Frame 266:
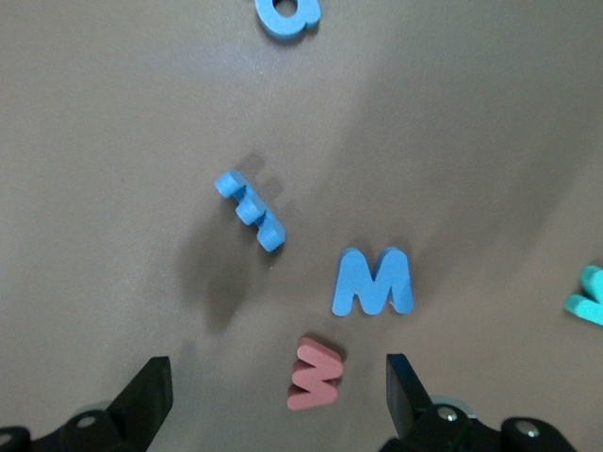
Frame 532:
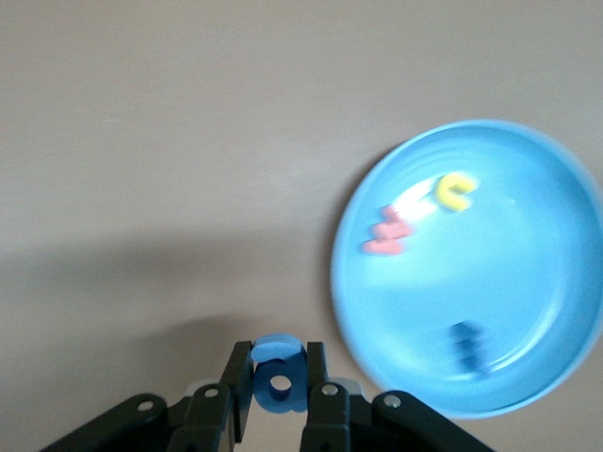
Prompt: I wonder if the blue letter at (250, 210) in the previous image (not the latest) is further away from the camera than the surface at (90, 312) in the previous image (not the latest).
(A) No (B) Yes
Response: A

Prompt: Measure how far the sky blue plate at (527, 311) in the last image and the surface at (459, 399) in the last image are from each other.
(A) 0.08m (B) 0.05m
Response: A

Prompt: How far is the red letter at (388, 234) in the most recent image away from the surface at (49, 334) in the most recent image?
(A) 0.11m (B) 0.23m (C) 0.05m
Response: B

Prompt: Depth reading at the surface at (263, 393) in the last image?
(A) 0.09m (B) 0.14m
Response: B

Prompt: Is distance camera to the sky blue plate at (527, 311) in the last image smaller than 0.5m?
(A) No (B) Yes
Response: B

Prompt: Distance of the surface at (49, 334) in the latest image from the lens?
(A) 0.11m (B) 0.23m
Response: B

